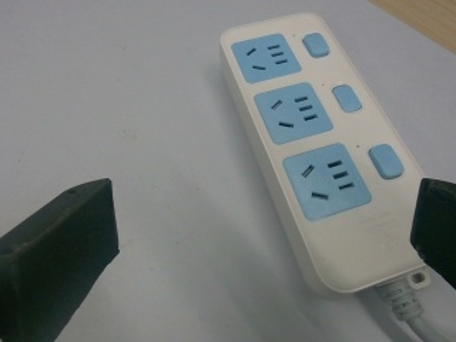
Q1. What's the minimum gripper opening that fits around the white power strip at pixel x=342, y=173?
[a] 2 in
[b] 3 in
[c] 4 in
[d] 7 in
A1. [b] 3 in

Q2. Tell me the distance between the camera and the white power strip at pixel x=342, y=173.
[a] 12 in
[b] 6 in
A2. [b] 6 in

